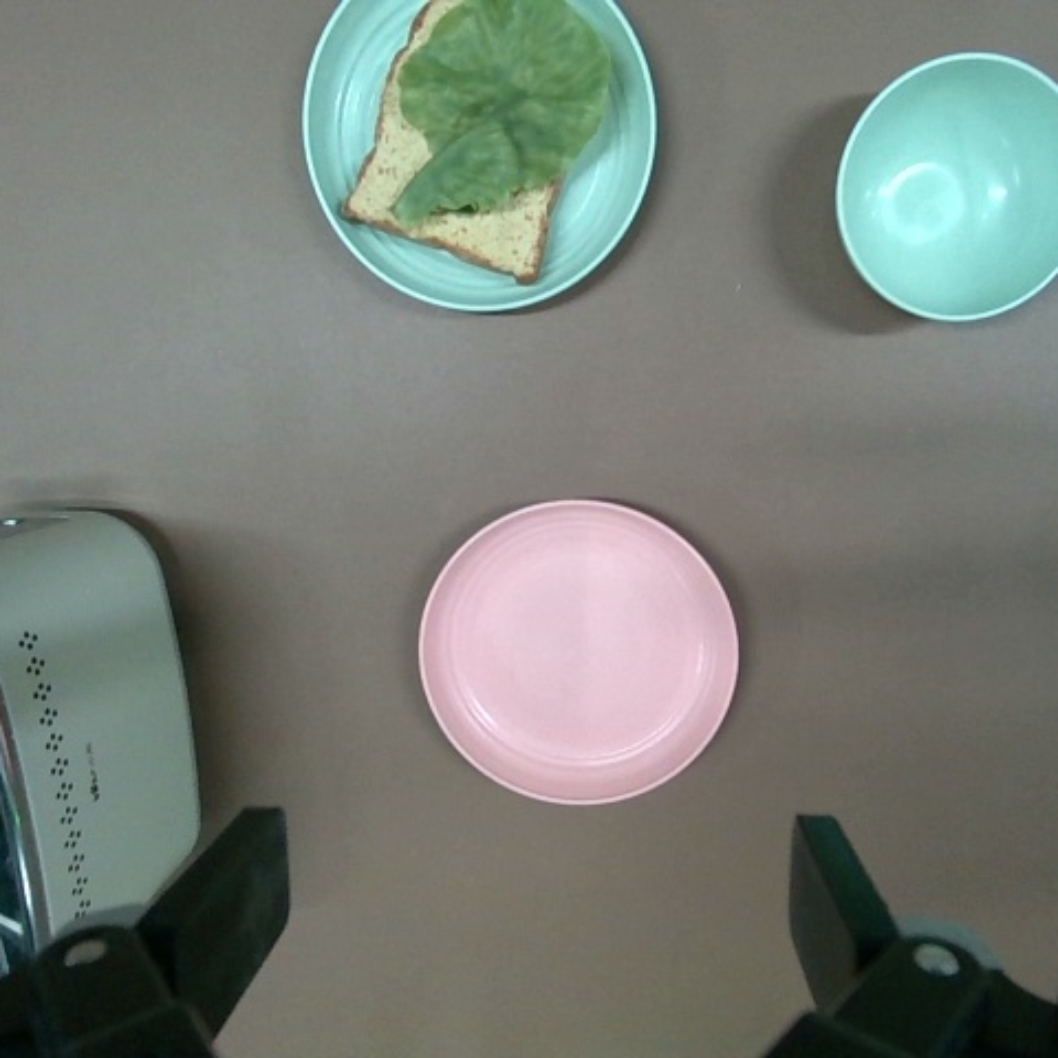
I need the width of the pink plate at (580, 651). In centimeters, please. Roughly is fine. approximately 20 centimeters
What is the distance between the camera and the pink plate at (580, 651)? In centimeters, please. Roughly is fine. approximately 55 centimeters
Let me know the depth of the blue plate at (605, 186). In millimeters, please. approximately 491 millimeters
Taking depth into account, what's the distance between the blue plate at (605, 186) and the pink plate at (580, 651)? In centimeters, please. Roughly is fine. approximately 28 centimeters
